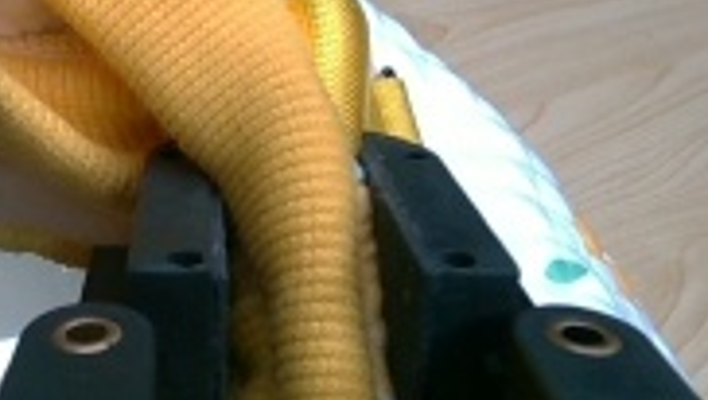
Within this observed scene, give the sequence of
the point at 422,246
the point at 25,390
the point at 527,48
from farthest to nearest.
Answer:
the point at 527,48 → the point at 422,246 → the point at 25,390

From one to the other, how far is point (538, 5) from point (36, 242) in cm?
43.5

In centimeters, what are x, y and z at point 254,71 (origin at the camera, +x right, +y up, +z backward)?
(-1.1, 1.4, -9.0)

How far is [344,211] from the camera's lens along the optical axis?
9.0cm

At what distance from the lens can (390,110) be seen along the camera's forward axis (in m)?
0.124

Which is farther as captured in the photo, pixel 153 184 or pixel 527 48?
pixel 527 48

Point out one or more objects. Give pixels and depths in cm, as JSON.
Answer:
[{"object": "cloth", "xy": [235, 106], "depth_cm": 9.0}]

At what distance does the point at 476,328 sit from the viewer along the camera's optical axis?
0.262 ft

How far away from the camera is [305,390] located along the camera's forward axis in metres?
0.083

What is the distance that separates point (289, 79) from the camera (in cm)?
9.1

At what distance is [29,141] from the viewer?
9.2 cm

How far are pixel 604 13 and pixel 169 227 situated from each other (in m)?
0.487

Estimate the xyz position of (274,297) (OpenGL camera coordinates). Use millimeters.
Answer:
(-9, -10, -88)

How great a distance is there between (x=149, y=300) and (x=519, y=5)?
1.493 ft

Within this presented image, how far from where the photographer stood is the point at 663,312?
1.303 feet

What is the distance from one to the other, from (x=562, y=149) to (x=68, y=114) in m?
0.367

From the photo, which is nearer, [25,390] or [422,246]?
[25,390]

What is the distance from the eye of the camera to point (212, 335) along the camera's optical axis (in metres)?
0.077
